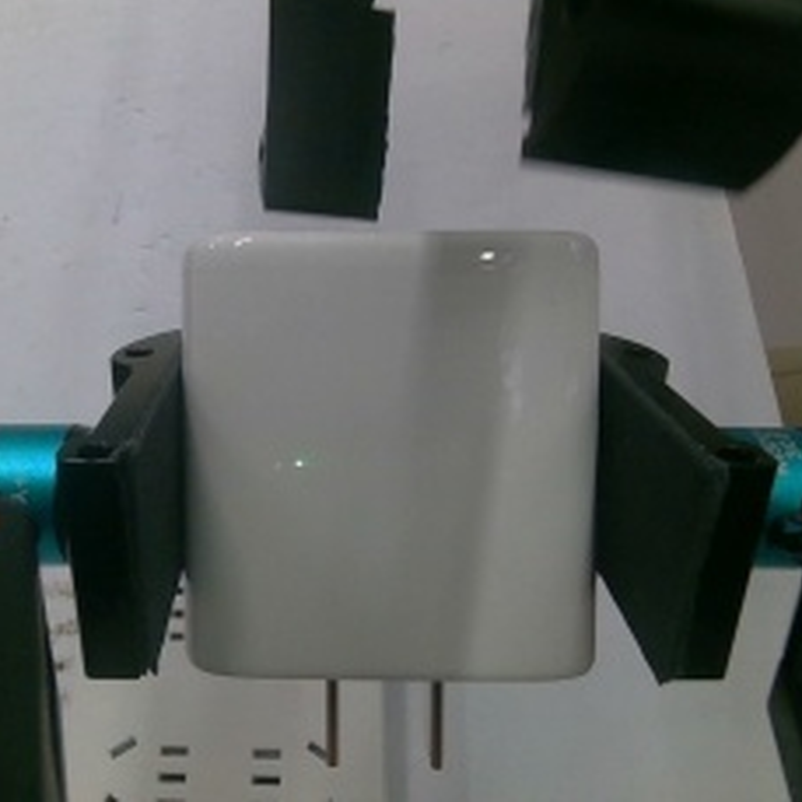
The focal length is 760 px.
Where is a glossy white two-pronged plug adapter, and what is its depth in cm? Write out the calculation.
Pixel: (390, 351)
Edges: (392, 236), (392, 677)
Span in pixels = 677 - 236 = 441 px
True span ≈ 4.9 cm
Distance = focal length × true span / span in pixels = 760 × 4.9 / 441 = 8.4 cm
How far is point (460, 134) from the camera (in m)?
0.306
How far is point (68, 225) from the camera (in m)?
0.309
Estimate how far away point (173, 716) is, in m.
0.205
